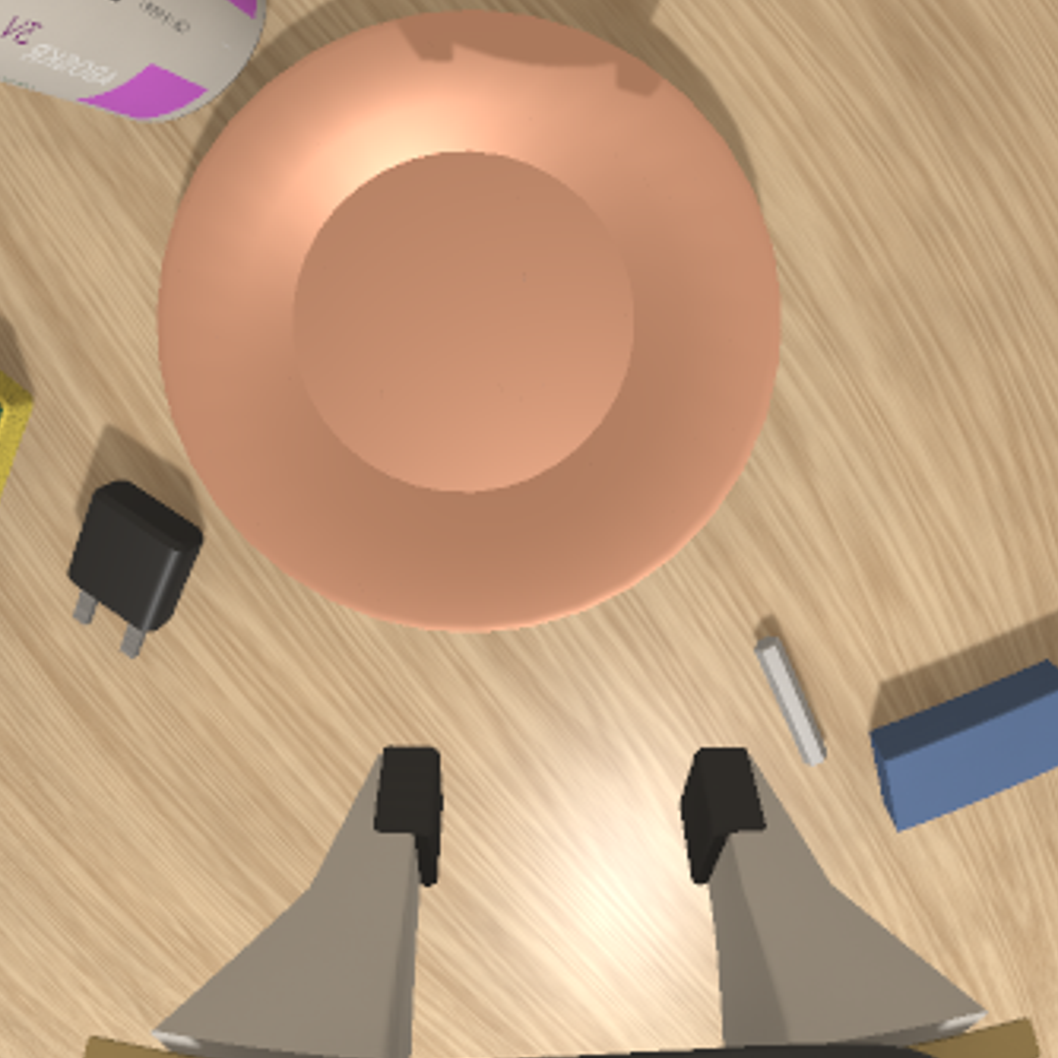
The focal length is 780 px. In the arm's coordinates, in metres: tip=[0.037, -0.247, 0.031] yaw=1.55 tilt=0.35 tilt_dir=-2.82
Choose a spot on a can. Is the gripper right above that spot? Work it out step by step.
Can: pixel (61, 30)
Spot straight below the gripper: (585, 544)
Offset right in the image ≈ -0.113 m
Offset up in the image ≈ 0.134 m
Image right, in the arm's axes = (cos(yaw), sin(yaw)) = (cos(1.55), sin(1.55)) = (0.021, 1.000)
Image up, in the arm's axes = (-sin(yaw), cos(yaw)) = (-1.000, 0.021)
Move = offset right × image right + offset up × image up = -0.113 × (0.021, 1.000) + 0.134 × (-1.000, 0.021) = (-0.136, -0.110) m
New position = tip + move = (0.037, -0.247) + (-0.136, -0.110) = (-0.099, -0.357) m
Distance to move = √((-0.136)² + (-0.110)²) = 0.175 m
Lined up (within 0.02 m)? 0.175 ≥ 0.02, so no
